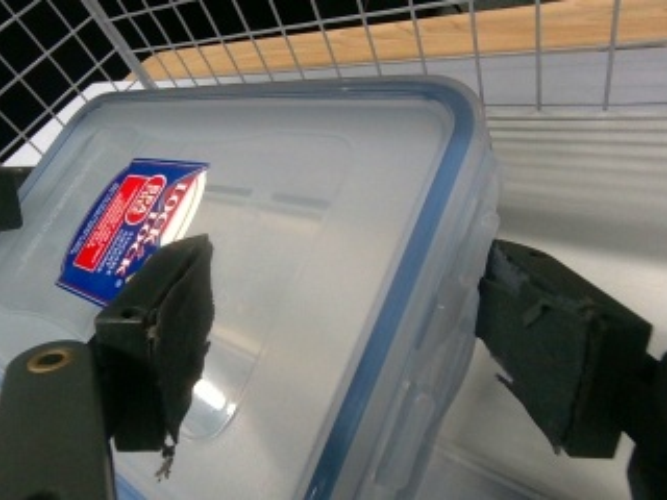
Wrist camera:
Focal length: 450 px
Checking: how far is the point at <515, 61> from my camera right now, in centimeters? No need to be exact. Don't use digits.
twenty-seven centimetres
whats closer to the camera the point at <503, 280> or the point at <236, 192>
the point at <503, 280>
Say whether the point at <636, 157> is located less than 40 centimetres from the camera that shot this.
yes
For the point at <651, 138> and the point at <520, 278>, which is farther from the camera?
the point at <651, 138>
